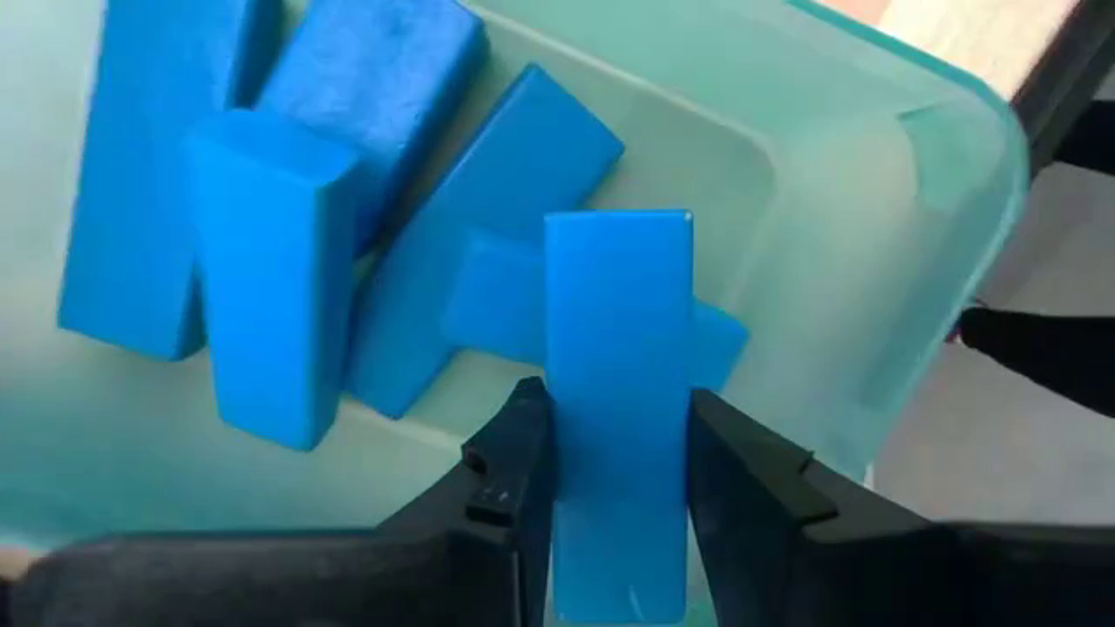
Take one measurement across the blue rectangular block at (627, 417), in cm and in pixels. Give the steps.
Actual span ~ 2.1 cm
Edge pixels: (554, 417), (685, 417)
Span in pixels = 685 - 554 = 131 px
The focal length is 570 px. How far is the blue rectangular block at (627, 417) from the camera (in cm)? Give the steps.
Depth = focal length * actual span / span in pixels = 570 * 2.1 / 131 = 9.1 cm
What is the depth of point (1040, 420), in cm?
114.1
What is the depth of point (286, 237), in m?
0.109
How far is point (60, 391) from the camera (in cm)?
15.6
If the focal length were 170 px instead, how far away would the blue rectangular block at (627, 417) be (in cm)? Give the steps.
Depth = focal length * actual span / span in pixels = 170 * 2.1 / 131 = 2.7 cm
